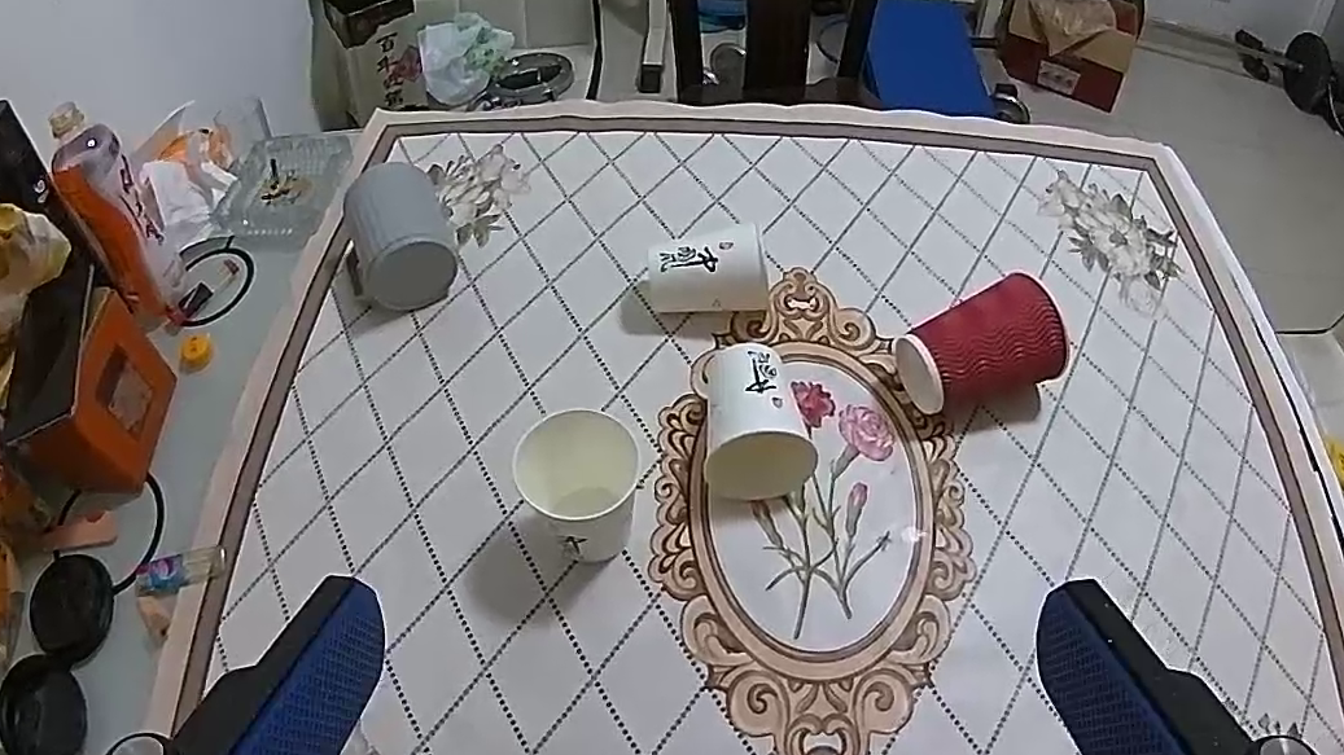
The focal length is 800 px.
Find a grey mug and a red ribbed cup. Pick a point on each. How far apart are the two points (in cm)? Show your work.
Grey mug: pixel (401, 237), depth ≈ 58.0 cm
Red ribbed cup: pixel (988, 341), depth ≈ 53.9 cm
Difference in the image plane ≈ 44.1 cm
Depth difference = 58.0 − 53.9 = 4.1 cm
Total distance = √(difference in the image plane² + depth difference²) = √(44.1² + 4.1²) = 44.3 cm
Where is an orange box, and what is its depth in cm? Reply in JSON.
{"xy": [113, 418], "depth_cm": 49.2}
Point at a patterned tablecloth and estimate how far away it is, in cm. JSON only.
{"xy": [1169, 516], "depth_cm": 52.5}
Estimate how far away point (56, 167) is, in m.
0.481
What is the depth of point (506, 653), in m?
0.466
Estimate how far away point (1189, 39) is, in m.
2.422
